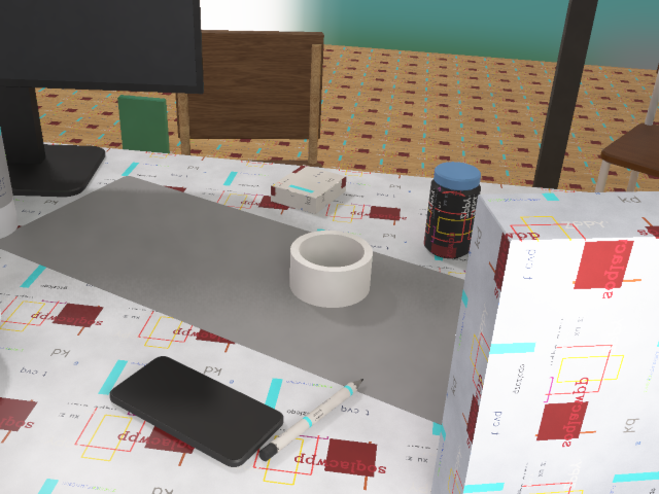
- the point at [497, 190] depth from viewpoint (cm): 113.6
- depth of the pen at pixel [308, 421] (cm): 66.8
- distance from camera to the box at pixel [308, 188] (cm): 105.3
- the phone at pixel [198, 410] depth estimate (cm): 67.7
